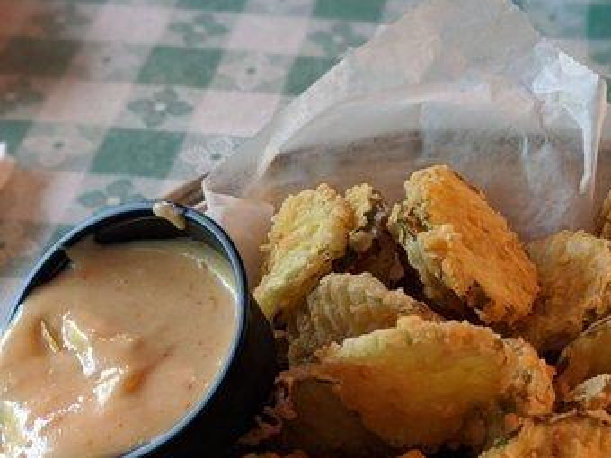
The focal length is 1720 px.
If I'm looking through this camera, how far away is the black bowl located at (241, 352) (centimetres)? roughly 43.0 centimetres
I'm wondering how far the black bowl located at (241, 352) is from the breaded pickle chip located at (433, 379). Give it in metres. roughly 0.049 metres
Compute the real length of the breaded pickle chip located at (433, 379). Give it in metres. roughly 0.057 metres
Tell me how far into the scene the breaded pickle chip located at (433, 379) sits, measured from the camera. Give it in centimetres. roughly 42.9 centimetres
